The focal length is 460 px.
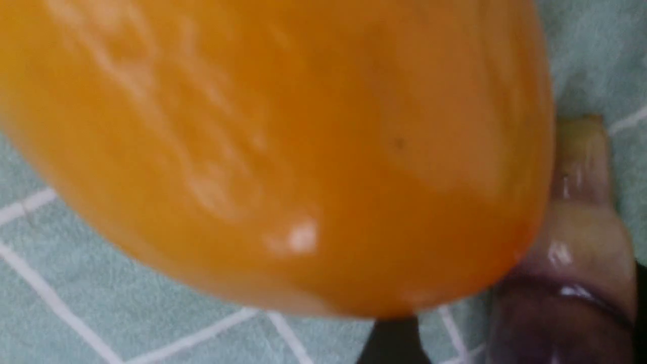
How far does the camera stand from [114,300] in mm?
106

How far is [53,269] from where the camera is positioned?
0.10 metres

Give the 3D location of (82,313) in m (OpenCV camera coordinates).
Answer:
(-0.058, 0.028, 0.106)

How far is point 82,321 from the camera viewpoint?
10.7 cm

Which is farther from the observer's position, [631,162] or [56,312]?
[631,162]

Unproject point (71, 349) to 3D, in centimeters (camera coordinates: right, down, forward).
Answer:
(-6.2, 3.7, 10.9)

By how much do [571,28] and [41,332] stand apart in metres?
0.14

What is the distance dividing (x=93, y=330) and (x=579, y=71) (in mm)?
132

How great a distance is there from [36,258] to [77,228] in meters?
0.01

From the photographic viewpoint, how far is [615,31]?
0.362 feet

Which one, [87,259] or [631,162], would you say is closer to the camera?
[87,259]

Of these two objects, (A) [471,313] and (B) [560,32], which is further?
(A) [471,313]

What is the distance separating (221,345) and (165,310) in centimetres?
1.7

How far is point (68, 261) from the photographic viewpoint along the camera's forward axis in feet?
0.33

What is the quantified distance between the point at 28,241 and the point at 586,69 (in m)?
0.13

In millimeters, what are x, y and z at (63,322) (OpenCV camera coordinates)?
(-62, 30, 106)

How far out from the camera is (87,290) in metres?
0.10

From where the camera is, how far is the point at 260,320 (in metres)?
0.12

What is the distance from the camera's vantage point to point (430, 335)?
0.13 m

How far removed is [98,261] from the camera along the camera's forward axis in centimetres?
10.2
